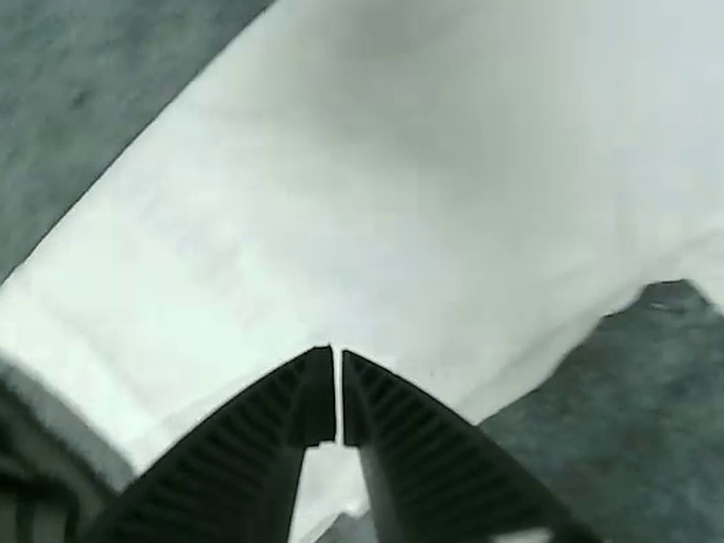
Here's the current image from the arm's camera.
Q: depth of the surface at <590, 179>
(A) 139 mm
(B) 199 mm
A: (B) 199 mm
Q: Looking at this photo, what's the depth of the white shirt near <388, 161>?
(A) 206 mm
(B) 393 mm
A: (A) 206 mm
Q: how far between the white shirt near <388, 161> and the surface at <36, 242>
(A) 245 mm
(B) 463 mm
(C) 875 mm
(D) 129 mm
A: (D) 129 mm
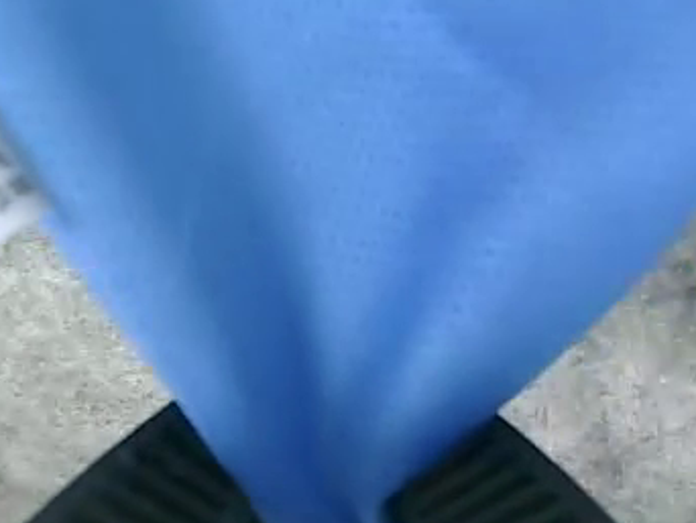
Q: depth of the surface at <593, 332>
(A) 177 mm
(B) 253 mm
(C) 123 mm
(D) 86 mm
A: (A) 177 mm
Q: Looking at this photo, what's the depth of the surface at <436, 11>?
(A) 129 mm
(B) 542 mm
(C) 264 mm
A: (A) 129 mm
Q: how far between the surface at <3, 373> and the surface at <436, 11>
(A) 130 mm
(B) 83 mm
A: (A) 130 mm
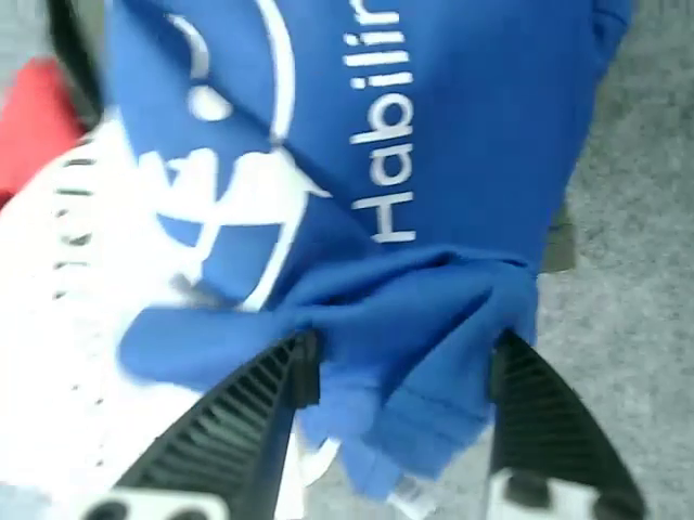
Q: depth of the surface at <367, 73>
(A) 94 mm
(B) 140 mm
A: (B) 140 mm
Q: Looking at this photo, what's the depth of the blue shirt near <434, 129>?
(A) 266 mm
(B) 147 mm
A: (B) 147 mm
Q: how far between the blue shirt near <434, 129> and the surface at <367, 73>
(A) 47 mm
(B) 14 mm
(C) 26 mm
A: (C) 26 mm
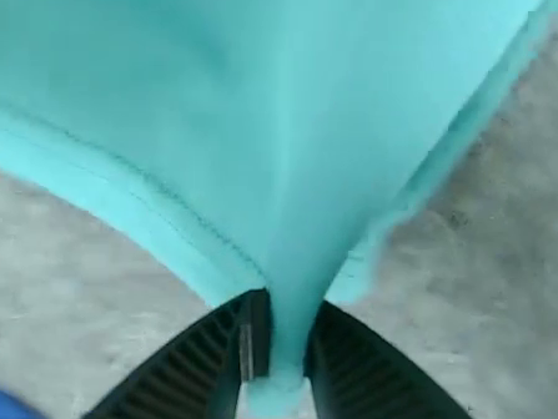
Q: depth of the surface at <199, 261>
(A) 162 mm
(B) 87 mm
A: (A) 162 mm
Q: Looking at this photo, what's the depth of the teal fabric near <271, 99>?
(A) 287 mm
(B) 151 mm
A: (B) 151 mm
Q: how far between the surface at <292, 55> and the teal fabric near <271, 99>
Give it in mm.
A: 13 mm
